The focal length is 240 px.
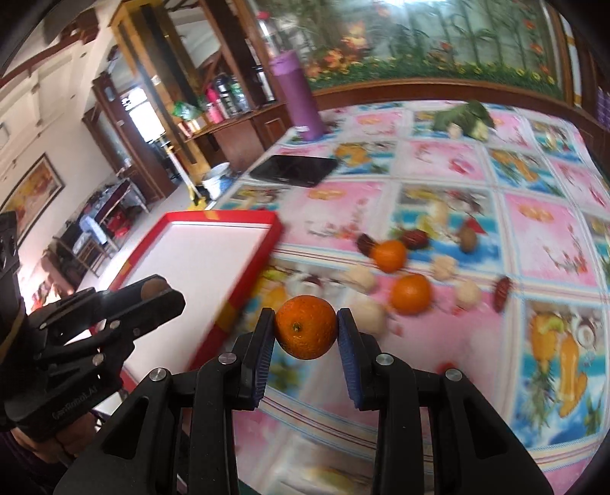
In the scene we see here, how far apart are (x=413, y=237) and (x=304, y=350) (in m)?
0.154

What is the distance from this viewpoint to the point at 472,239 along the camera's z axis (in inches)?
6.74

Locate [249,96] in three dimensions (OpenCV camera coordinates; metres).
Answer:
(-0.367, -1.072, 1.304)

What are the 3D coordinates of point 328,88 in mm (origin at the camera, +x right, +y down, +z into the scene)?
(146, -942, 1088)

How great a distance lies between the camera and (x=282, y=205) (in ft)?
1.107

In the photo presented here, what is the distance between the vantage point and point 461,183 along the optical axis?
0.796ft

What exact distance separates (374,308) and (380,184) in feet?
0.634

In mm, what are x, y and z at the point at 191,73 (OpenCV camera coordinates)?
(-1020, -1659, 1488)

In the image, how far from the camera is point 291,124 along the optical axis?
1.380m

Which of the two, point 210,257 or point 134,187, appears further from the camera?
point 134,187

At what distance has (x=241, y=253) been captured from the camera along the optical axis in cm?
28.2

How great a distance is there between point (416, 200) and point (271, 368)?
237 millimetres

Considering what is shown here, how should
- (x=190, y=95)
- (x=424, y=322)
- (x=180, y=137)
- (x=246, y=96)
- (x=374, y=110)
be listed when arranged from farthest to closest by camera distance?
(x=180, y=137) → (x=190, y=95) → (x=246, y=96) → (x=374, y=110) → (x=424, y=322)

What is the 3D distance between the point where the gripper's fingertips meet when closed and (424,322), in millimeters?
99

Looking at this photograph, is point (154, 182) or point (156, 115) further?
point (154, 182)

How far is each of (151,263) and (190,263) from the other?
10.4cm

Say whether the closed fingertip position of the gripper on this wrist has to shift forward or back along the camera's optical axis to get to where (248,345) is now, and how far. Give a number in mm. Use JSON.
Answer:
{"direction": "back", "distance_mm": 41}

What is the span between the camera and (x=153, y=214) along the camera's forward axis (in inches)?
115.68

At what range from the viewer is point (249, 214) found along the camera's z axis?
0.297 meters

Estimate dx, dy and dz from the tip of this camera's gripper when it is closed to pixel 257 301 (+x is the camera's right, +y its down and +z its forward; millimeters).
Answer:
(-48, 12, 102)

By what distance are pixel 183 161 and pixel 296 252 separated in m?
2.390

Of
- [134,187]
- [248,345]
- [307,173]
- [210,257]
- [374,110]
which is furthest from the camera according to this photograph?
[134,187]

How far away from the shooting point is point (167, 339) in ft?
0.732

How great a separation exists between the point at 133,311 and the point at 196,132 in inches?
80.46

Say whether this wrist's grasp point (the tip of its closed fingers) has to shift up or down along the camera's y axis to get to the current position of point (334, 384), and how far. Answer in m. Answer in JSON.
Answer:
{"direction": "down", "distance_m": 0.059}

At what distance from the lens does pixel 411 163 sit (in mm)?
307
